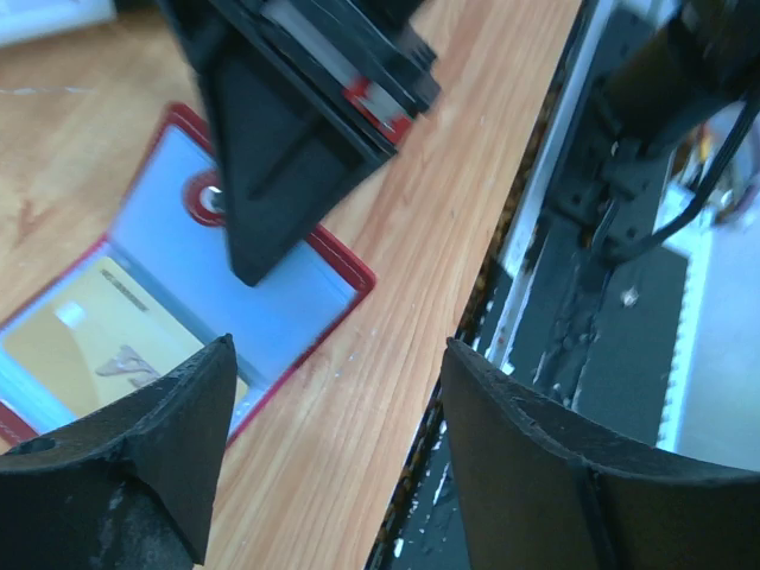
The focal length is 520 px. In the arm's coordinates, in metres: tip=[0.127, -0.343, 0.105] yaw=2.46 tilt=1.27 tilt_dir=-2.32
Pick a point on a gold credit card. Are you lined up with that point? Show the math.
Gold credit card: at (102, 341)
Going straight down, the gripper lands at: (291, 400)
Offset right in the picture ≈ -0.083 m
Offset up in the picture ≈ 0.019 m
Picture right, in the arm's axes = (cos(yaw), sin(yaw)) = (cos(2.46), sin(2.46)) = (-0.777, 0.630)
Picture up, in the arm's axes = (-sin(yaw), cos(yaw)) = (-0.630, -0.777)
Move = offset right × picture right + offset up × picture up = -0.083 × (-0.777, 0.630) + 0.019 × (-0.630, -0.777) = (0.053, -0.067) m
Target = tip + move = (0.127, -0.343) + (0.053, -0.067) = (0.180, -0.410) m
Length of the move = √(0.053² + (-0.067)²) = 0.085 m
Lined up (within 0.02 m)? 0.085 ≥ 0.02, so no
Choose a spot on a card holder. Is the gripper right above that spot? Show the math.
Card holder: at (43, 371)
Going straight down, the gripper lands at: (291, 400)
Offset right in the picture ≈ -0.104 m
Offset up in the picture ≈ 0.006 m
Picture right, in the arm's axes = (cos(yaw), sin(yaw)) = (cos(2.46), sin(2.46)) = (-0.777, 0.630)
Picture up, in the arm's axes = (-sin(yaw), cos(yaw)) = (-0.630, -0.777)
Move = offset right × picture right + offset up × picture up = -0.104 × (-0.777, 0.630) + 0.006 × (-0.630, -0.777) = (0.077, -0.070) m
Target = tip + move = (0.127, -0.343) + (0.077, -0.070) = (0.204, -0.413) m
Length of the move = √(0.077² + (-0.070)²) = 0.104 m
Lined up (within 0.02 m)? 0.104 ≥ 0.02, so no
